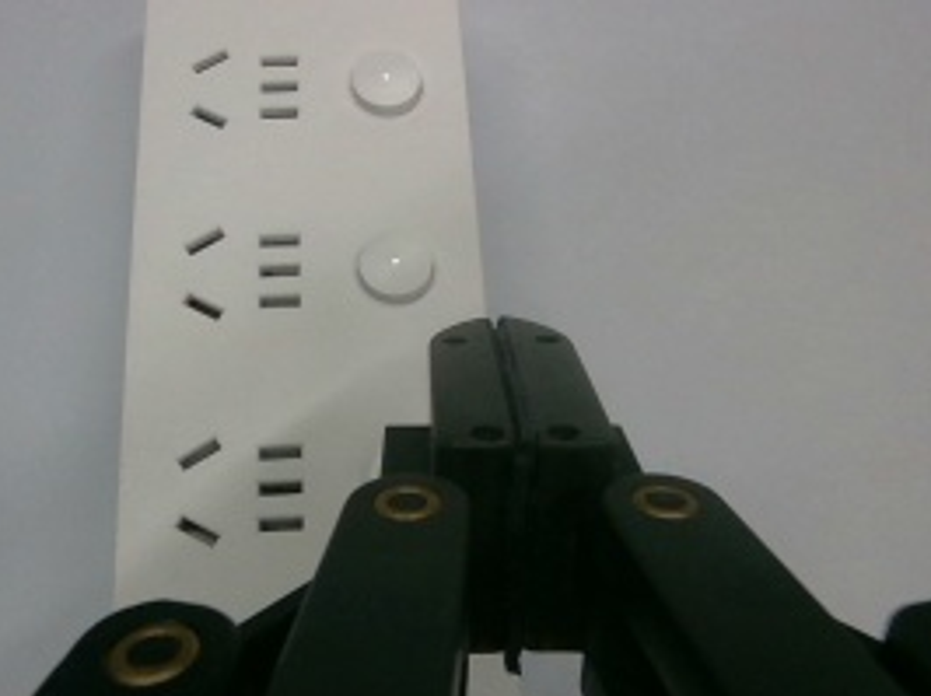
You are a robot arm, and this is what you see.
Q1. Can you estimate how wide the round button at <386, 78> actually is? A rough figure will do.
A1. 15 mm

